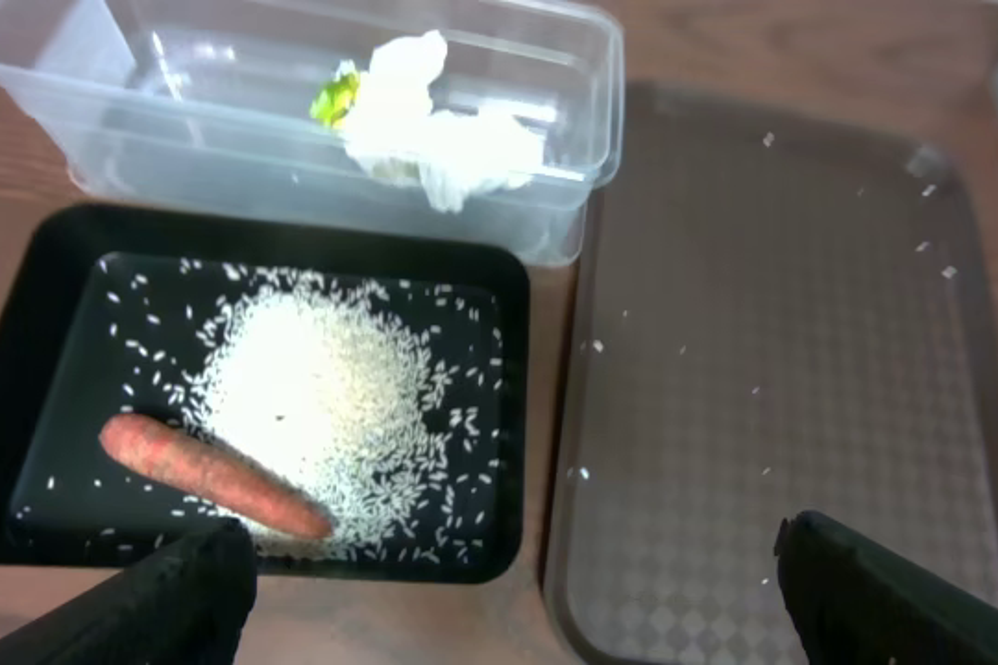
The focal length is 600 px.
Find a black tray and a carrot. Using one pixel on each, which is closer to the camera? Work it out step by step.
Black tray: pixel (54, 372), depth ≈ 32.9 cm
Carrot: pixel (158, 451), depth ≈ 29.8 cm
Compare the depths: 29.8 < 32.9
Closer to the camera: carrot
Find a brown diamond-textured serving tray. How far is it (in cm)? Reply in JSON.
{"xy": [786, 390], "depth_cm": 39.0}
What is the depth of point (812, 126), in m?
0.475
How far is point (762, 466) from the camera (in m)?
0.368
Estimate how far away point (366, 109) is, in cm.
37.3
